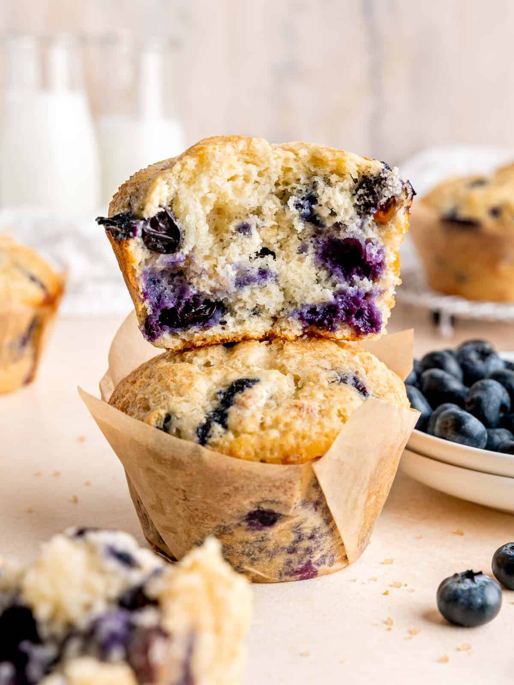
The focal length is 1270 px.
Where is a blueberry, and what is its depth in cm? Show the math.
Pixel: (469, 599)
Endpoints: (437, 598), (501, 599)
Span in the image = √((501 - 437)² + (599 - 598)²) = 64 px
Actual span ≈ 1.6 cm
Distance from the camera = focal length × actual span / span in the image = 1270 × 1.6 / 64 = 31.8 cm
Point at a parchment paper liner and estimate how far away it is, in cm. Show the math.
Pixel: (260, 492)
Endpoints: (120, 460), (386, 492)
Span in the image = √((386 - 120)² + (492 - 460)²) = 268 px
Actual span ≈ 6.8 cm
Distance from the camera = focal length × actual span / span in the image = 1270 × 6.8 / 268 = 32.2 cm
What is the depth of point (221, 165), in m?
0.33
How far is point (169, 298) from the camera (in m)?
0.34
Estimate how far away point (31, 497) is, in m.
0.38
